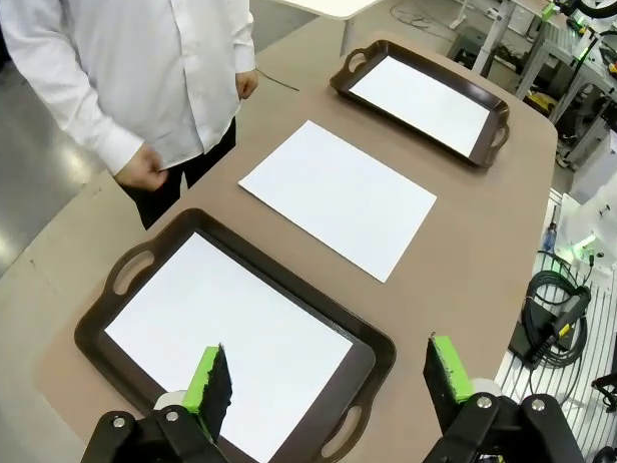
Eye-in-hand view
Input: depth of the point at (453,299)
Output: 553 mm.
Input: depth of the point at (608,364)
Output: 647 mm.
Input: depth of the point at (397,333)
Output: 517 mm.
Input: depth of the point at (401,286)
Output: 555 mm.
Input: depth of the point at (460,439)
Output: 75 mm.
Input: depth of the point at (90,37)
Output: 459 mm.
